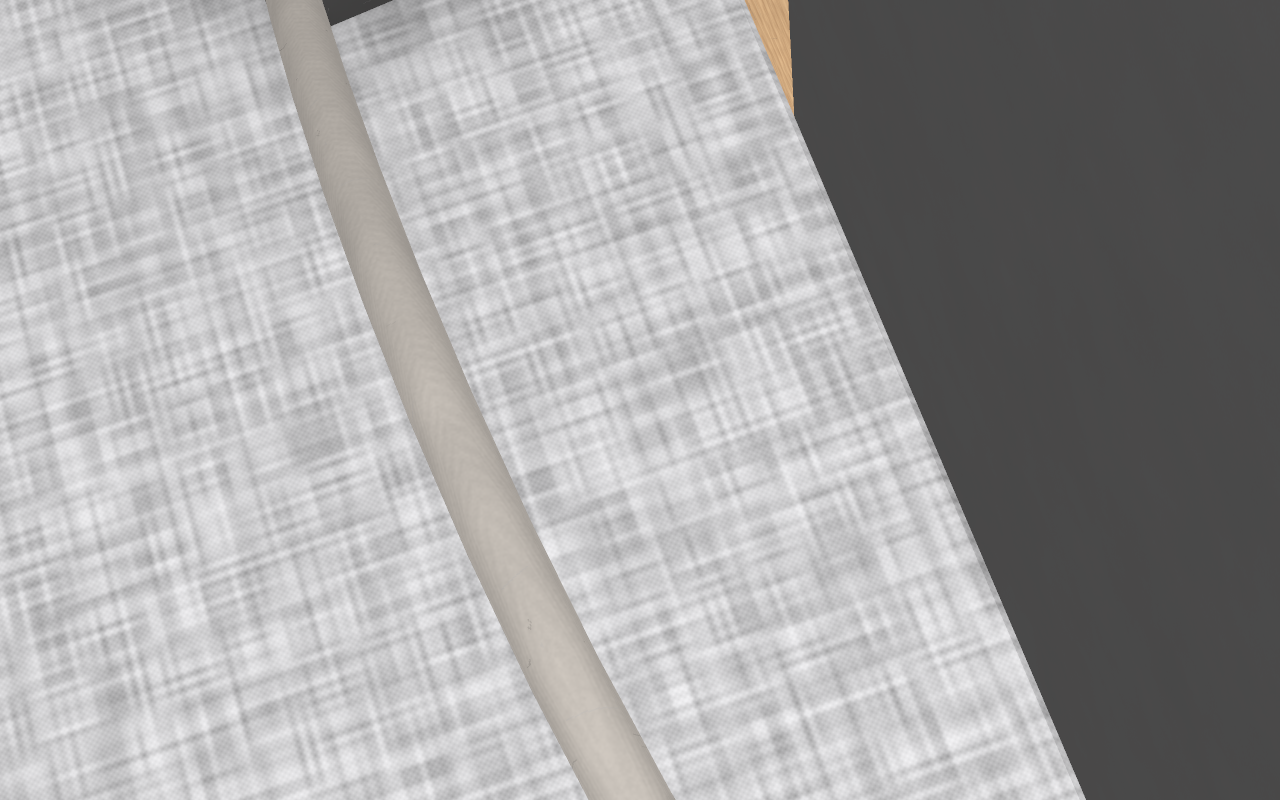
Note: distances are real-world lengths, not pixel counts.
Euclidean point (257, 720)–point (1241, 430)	29.5 cm
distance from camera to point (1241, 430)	60.3 cm
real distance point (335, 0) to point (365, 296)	32.1 cm
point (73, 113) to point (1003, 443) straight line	43.6 cm
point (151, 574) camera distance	62.8 cm
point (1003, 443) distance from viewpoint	93.1 cm
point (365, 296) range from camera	38.9 cm
